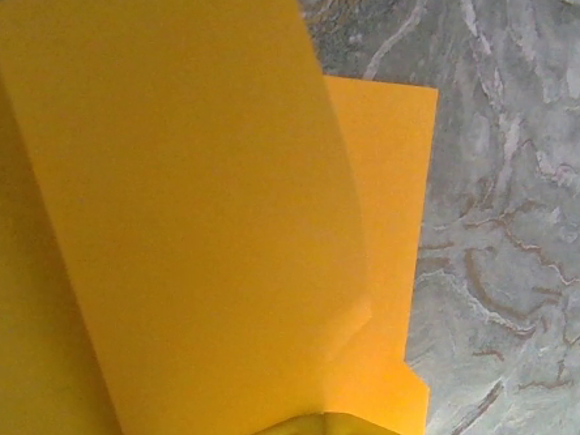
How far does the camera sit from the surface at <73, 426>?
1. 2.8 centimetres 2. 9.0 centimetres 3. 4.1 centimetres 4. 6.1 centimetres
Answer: 4
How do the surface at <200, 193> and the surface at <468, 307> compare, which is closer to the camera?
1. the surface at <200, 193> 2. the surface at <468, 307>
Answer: 1
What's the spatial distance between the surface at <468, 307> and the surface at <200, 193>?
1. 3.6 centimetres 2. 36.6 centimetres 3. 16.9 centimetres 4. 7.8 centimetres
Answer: 4
